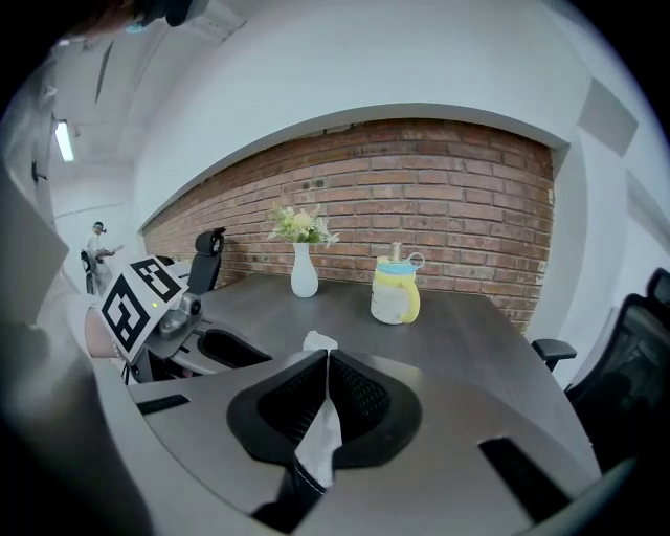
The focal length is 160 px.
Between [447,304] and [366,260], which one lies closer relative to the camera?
[447,304]

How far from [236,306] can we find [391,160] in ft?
2.637

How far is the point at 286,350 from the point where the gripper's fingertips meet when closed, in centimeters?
27.3

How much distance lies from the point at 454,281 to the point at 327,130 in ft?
2.719

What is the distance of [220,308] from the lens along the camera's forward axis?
50.7 cm

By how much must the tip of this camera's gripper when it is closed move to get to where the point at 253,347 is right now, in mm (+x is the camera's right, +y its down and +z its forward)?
(-98, 47, 82)

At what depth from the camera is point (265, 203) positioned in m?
0.771

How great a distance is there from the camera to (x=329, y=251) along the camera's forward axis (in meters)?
0.720

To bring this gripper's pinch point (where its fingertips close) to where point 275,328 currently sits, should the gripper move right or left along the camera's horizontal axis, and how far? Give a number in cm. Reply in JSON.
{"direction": "left", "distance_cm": 14.9}

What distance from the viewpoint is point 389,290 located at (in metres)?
0.383

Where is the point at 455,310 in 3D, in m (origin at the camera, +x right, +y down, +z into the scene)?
(0.409, 0.127, 0.439)

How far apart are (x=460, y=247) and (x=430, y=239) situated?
0.125 m

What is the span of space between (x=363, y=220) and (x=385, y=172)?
212mm

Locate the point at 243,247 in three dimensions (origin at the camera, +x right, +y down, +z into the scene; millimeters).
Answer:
(-560, -155, 916)

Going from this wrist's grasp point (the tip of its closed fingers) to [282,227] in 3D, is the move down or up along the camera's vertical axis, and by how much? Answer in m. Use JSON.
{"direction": "up", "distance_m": 0.203}

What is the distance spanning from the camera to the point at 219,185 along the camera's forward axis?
86.0cm

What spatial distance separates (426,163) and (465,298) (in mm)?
534

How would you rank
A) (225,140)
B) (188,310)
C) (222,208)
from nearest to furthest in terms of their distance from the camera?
(188,310) → (225,140) → (222,208)

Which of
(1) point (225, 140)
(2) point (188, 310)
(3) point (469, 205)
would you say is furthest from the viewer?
(1) point (225, 140)

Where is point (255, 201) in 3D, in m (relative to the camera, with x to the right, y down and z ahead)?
(-0.424, -0.393, 0.788)

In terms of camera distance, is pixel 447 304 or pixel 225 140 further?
pixel 225 140

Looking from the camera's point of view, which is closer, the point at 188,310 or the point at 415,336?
the point at 188,310

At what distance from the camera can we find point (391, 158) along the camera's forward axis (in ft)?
1.691

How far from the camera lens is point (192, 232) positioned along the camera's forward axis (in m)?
1.131

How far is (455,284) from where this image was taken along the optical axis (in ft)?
1.817

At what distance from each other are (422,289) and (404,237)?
9.11 inches

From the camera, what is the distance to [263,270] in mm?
902
